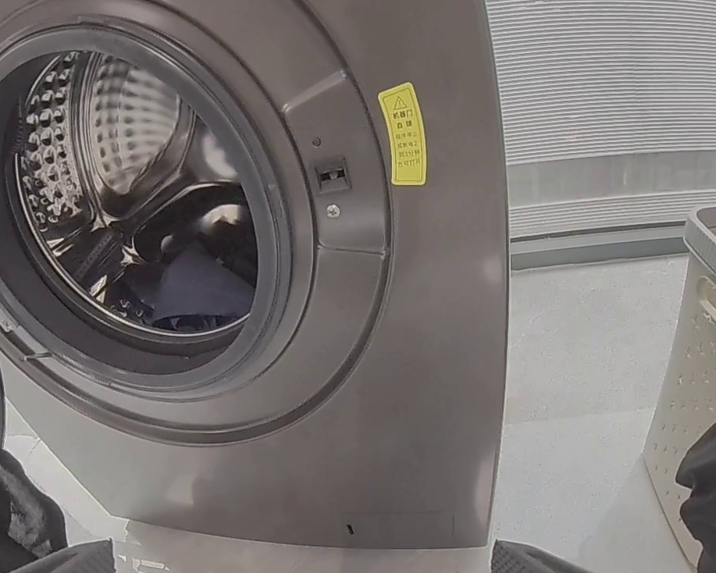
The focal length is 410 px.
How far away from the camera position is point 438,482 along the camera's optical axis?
1.179 feet

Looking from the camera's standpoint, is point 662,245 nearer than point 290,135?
No

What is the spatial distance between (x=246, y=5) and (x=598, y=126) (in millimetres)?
955

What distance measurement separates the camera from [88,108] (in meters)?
0.491

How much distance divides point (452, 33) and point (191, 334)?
0.358 meters

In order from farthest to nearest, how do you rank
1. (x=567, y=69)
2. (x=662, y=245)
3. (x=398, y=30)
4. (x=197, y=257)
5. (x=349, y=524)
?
(x=662, y=245) > (x=567, y=69) > (x=197, y=257) > (x=349, y=524) > (x=398, y=30)

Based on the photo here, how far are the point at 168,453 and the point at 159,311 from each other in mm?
163

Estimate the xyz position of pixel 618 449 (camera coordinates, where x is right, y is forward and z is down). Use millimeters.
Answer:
(377, 504, 216)

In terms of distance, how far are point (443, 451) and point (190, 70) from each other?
34.2 cm

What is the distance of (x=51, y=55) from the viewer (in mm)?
203

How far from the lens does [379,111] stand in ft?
0.692

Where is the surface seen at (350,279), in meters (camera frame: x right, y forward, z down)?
(-0.005, 0.273, -0.005)

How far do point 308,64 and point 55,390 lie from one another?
16.89 inches

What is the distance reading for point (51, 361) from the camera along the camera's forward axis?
0.361 meters

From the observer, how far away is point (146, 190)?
21.89 inches

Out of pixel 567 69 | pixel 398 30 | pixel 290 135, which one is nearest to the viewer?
pixel 398 30

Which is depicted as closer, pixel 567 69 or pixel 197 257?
pixel 197 257

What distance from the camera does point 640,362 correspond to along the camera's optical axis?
640mm

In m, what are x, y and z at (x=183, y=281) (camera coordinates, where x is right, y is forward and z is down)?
(-0.209, 0.462, -0.009)

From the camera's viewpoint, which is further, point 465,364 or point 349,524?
point 349,524

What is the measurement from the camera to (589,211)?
0.987 metres

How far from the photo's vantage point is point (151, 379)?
345mm

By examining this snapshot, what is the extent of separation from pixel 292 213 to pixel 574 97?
2.925 ft
